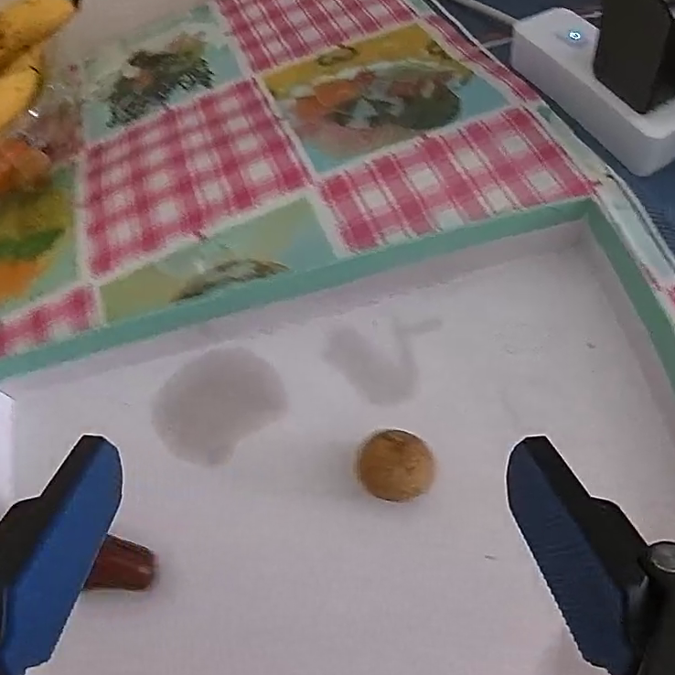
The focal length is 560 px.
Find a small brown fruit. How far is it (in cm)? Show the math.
Position in the image: (396, 466)
Edges: (354, 466), (435, 466)
Size in pixels = 435 - 354 = 81 px
Actual size ≈ 2.8 cm
Depth = focal length · actual size / size in pixels = 560 · 2.8 / 81 = 19.4 cm
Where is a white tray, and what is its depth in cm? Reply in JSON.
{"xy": [616, 251], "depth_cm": 20.2}
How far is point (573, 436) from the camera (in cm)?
19.1
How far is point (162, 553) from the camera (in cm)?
19.6
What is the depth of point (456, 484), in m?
0.19
